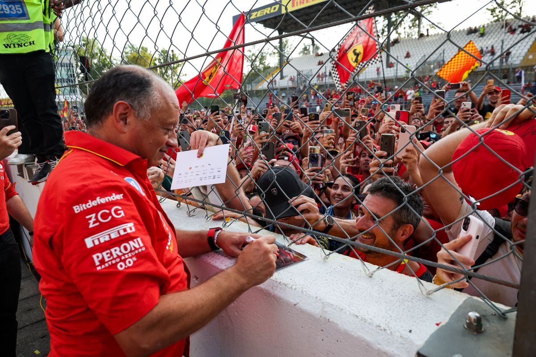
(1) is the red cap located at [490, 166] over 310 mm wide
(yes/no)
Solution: no
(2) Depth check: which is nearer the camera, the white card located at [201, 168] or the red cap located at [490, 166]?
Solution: the red cap
